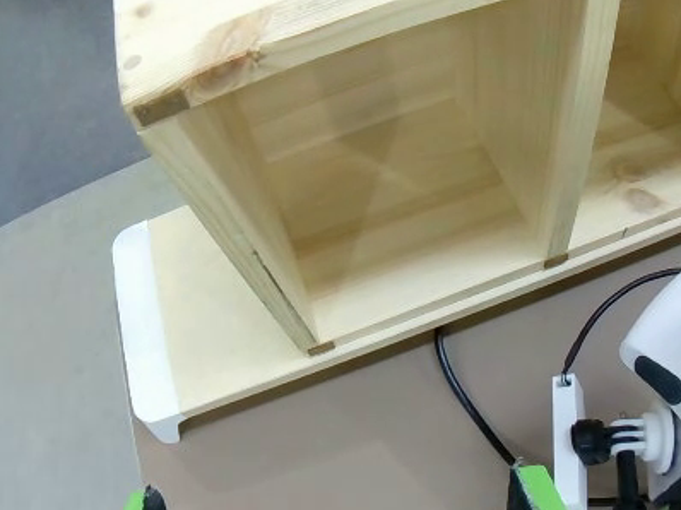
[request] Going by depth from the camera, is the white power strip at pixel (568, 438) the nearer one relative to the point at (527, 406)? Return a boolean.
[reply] true
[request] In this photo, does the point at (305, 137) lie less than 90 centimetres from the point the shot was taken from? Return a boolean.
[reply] true
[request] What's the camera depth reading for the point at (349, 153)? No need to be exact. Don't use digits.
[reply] fifty-three centimetres
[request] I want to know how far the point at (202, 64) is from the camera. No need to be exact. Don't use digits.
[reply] twenty-four centimetres
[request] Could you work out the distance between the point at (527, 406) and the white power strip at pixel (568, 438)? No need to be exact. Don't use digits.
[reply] sixteen centimetres
